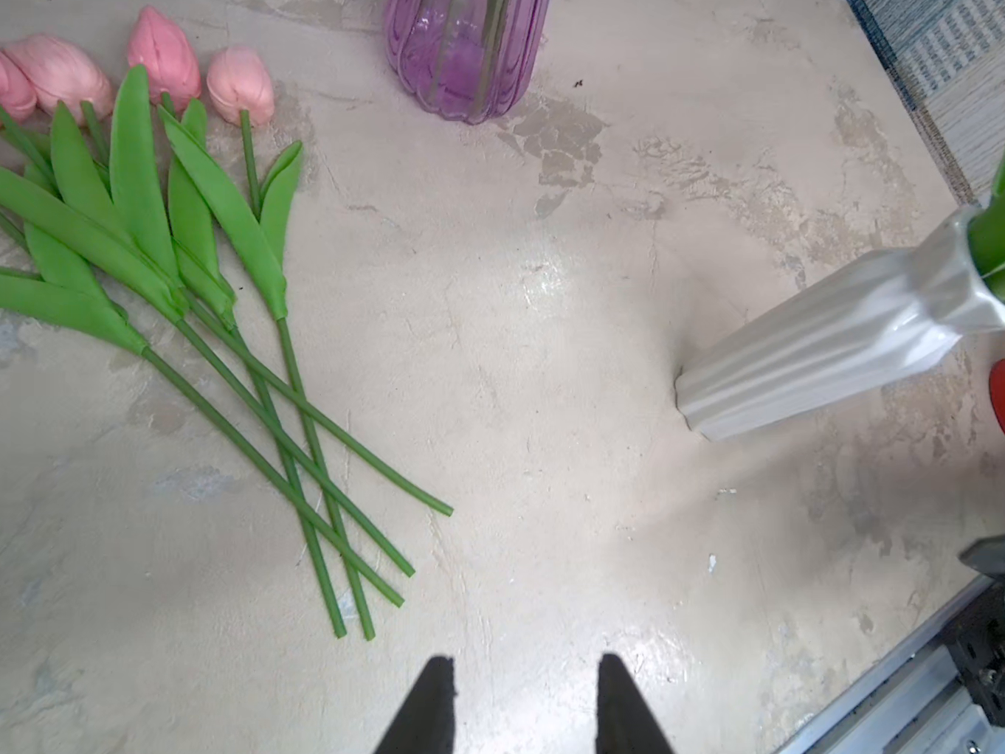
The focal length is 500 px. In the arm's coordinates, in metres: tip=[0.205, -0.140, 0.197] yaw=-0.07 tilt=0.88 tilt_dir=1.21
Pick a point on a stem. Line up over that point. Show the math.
Stem: pixel (226, 427)
Where the gripper would land: (414, 630)
Error right in the picture ≈ -0.103 m
Error up in the picture ≈ 0.091 m
Picture right, in the arm's axes = (cos(yaw), sin(yaw)) = (cos(-0.07), sin(-0.07)) = (0.998, -0.070)
Picture up, in the arm's axes = (-sin(yaw), cos(yaw)) = (0.070, 0.998)
Move = error right × picture right + error up × picture up = -0.103 × (0.998, -0.070) + 0.091 × (0.070, 0.998) = (-0.096, 0.098) m
Goal = tip + move = (0.205, -0.140) + (-0.096, 0.098) = (0.109, -0.042) m
Length of the move = √((-0.096)² + 0.098²) = 0.137 m
Lined up to begin with (within 0.02 m)? 0.137 ≥ 0.02, so no
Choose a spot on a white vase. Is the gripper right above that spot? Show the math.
White vase: pixel (875, 323)
Where the gripper would land: (414, 630)
Error right in the picture ≈ 0.180 m
Error up in the picture ≈ 0.124 m
Picture right, in the arm's axes = (cos(yaw), sin(yaw)) = (cos(-0.07), sin(-0.07)) = (0.998, -0.070)
Picture up, in the arm's axes = (-sin(yaw), cos(yaw)) = (0.070, 0.998)
Move = error right × picture right + error up × picture up = 0.180 × (0.998, -0.070) + 0.124 × (0.070, 0.998) = (0.188, 0.111) m
Goal = tip + move = (0.205, -0.140) + (0.188, 0.111) = (0.393, -0.029) m
Length of the move = √(0.188² + 0.111²) = 0.218 m
Lined up (within 0.02 m)? 0.218 ≥ 0.02, so no
